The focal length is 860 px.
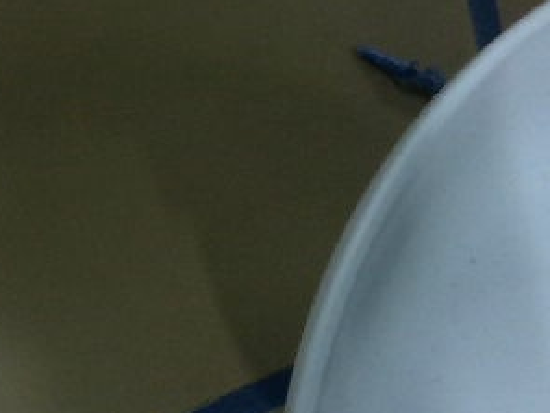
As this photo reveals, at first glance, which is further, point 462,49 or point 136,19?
point 462,49

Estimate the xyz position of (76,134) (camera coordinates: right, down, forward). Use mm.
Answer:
(-50, -18, 212)

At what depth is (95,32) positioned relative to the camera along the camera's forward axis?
8.34 inches

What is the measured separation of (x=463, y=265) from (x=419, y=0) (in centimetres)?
9.4

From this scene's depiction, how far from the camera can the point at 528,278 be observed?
0.20 m

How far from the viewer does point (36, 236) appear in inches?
8.27

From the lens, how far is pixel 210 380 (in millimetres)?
233

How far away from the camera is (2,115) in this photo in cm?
20.4

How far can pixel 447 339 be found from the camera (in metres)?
0.19

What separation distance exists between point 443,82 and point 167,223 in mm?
92

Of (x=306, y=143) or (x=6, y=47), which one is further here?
(x=306, y=143)

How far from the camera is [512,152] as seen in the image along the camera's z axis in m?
0.19

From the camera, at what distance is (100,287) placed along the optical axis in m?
0.22

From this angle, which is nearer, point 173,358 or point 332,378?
point 332,378

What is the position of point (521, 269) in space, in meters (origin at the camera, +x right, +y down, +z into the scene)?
(0.054, 0.014, 0.195)

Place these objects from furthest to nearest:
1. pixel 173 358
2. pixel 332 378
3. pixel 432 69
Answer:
pixel 432 69, pixel 173 358, pixel 332 378

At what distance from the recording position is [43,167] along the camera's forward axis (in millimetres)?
209

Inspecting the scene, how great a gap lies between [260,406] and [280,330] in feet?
0.07

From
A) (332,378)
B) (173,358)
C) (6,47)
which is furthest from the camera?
(173,358)

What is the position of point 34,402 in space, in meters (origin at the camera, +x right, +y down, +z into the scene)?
(-0.061, 0.050, 0.214)

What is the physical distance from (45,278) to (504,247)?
110mm

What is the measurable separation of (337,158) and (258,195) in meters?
0.03

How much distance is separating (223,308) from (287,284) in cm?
2.0
